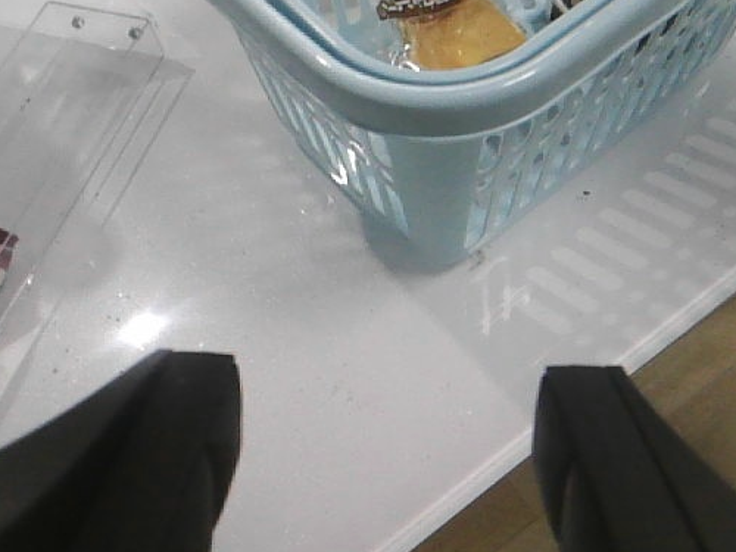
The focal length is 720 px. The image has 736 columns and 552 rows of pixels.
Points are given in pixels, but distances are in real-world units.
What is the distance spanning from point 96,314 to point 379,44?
24.6 centimetres

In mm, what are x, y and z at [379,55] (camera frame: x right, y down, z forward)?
(7, -148, 478)

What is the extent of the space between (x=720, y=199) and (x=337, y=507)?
0.885ft

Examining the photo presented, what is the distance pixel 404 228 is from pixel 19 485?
30.6cm

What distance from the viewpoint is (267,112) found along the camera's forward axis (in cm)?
47.1

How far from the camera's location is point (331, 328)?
1.298 ft

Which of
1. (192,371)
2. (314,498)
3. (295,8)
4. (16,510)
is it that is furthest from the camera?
(314,498)

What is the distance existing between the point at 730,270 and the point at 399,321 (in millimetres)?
181

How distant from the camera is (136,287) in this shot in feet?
1.382

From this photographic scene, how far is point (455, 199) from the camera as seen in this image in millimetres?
323

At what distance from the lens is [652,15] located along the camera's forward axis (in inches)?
9.97

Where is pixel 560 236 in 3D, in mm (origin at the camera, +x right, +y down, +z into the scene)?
(109, -23, 406)

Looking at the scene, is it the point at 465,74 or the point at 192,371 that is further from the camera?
the point at 465,74

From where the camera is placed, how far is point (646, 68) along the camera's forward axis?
0.357 meters

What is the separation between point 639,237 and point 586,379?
318 mm

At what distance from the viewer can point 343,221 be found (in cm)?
42.7

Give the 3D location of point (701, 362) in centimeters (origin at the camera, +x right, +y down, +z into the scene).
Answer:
(54.4, 14.1, 117.3)

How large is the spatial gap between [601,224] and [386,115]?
216mm

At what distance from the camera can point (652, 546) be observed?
0.249 feet

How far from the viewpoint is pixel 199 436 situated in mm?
96

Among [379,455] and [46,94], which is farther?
[46,94]

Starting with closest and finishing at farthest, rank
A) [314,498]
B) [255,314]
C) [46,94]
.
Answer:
[314,498]
[255,314]
[46,94]

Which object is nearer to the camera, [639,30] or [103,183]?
[639,30]
